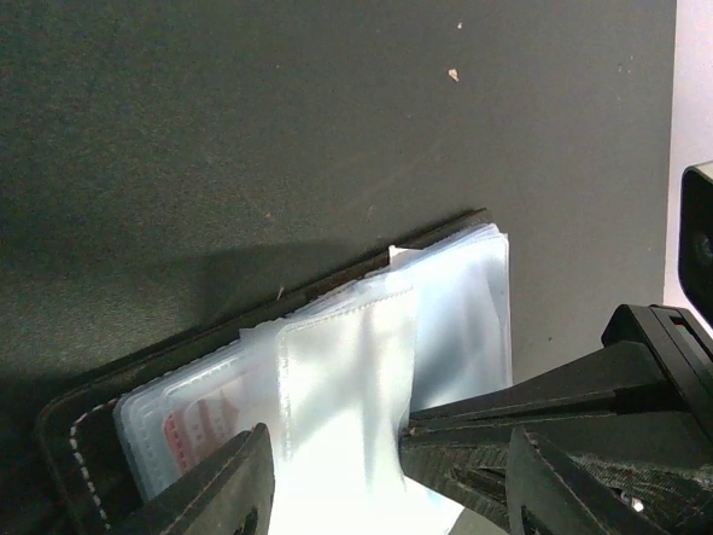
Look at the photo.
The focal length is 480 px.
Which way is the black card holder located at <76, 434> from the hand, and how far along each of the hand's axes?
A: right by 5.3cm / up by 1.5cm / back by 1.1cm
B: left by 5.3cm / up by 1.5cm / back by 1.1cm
B

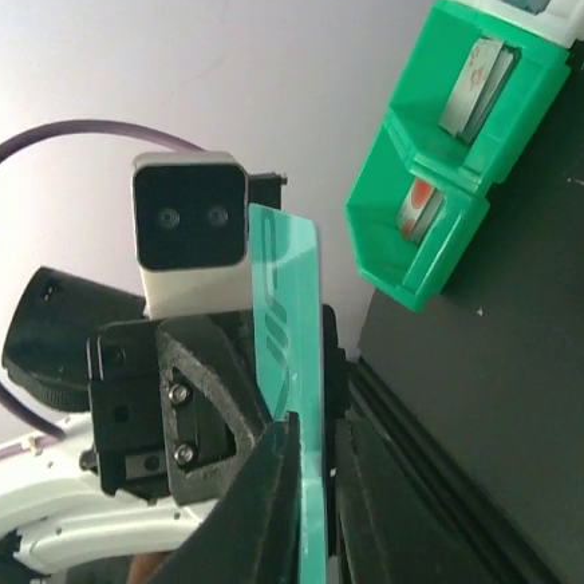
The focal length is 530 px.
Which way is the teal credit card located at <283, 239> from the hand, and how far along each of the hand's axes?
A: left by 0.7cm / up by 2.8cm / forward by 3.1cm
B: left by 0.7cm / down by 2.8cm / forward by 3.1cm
A

